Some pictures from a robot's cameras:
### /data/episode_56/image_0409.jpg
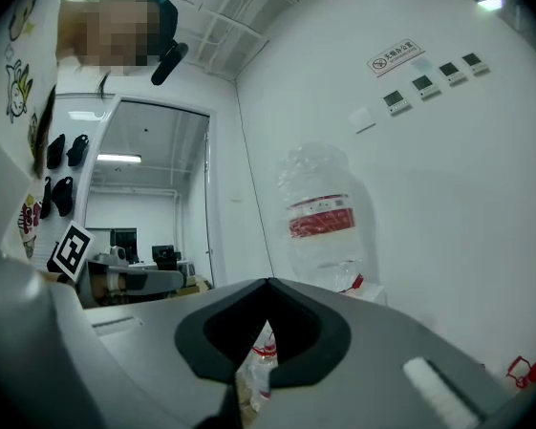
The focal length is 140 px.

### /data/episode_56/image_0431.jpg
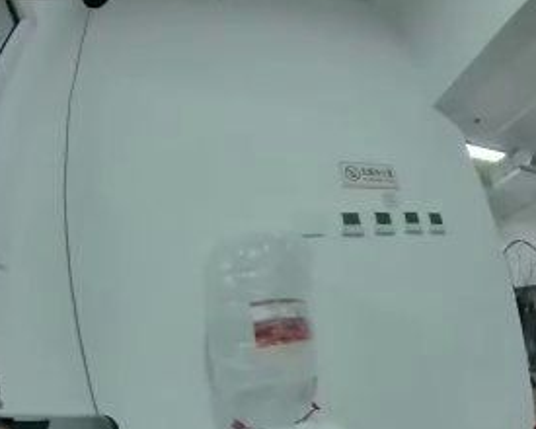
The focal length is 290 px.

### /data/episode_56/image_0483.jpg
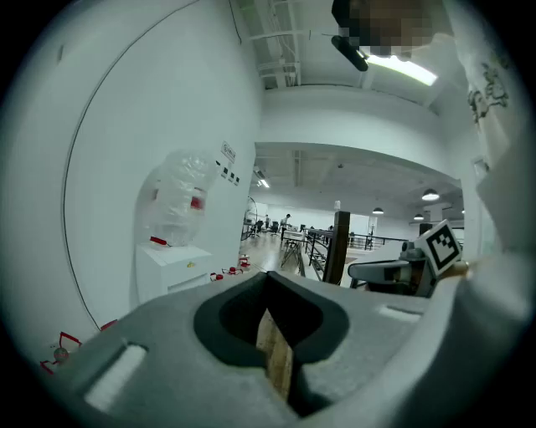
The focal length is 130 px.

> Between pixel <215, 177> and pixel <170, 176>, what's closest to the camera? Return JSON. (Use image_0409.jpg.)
{"value": "pixel <215, 177>"}
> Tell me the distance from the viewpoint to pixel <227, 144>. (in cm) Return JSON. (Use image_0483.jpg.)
{"value_cm": 109.2}
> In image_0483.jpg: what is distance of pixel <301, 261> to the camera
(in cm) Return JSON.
{"value_cm": 315.0}
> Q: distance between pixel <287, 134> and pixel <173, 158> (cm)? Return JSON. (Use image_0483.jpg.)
{"value_cm": 157.9}
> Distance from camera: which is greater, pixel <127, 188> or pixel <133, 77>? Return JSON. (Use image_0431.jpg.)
{"value": "pixel <133, 77>"}
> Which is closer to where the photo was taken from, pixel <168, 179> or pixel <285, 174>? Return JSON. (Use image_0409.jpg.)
{"value": "pixel <285, 174>"}
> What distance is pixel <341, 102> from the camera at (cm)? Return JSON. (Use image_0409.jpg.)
{"value_cm": 49.8}
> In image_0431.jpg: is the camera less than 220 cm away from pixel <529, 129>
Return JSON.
{"value": false}
